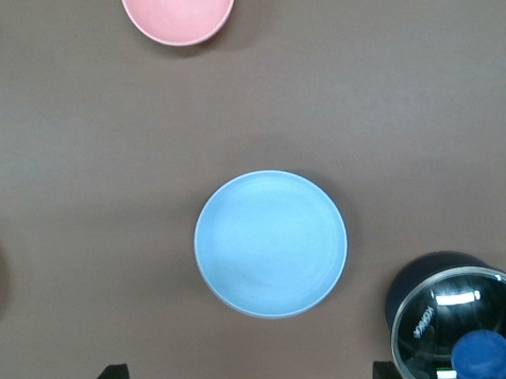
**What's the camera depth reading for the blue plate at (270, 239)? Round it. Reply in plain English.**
In camera coordinates, the blue plate at (270, 239) has a depth of 56 cm.

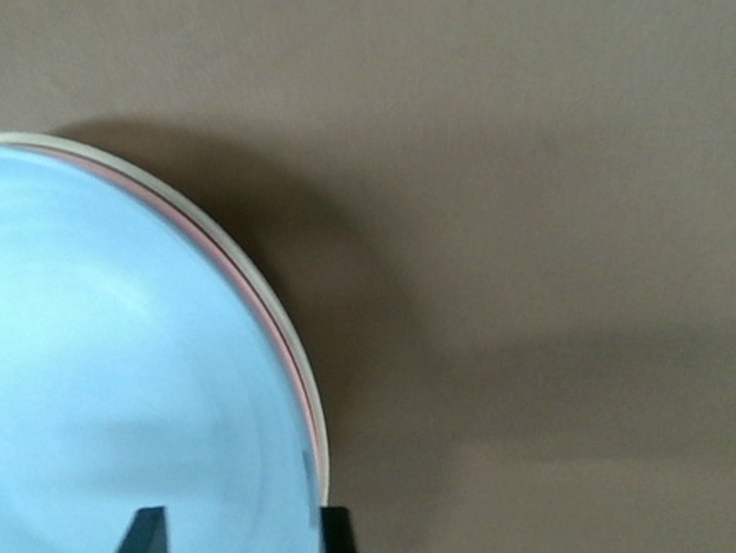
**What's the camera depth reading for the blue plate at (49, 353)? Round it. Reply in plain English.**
In camera coordinates, the blue plate at (49, 353) has a depth of 21 cm.

